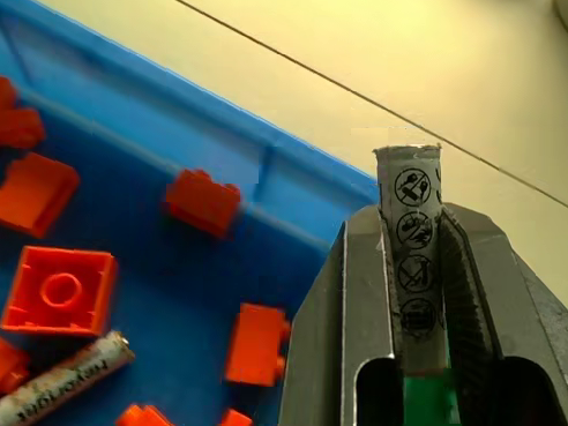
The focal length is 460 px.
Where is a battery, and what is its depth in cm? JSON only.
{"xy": [44, 394], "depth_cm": 15.9}
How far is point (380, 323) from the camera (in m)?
0.062
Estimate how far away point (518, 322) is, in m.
0.062
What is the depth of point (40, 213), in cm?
18.4
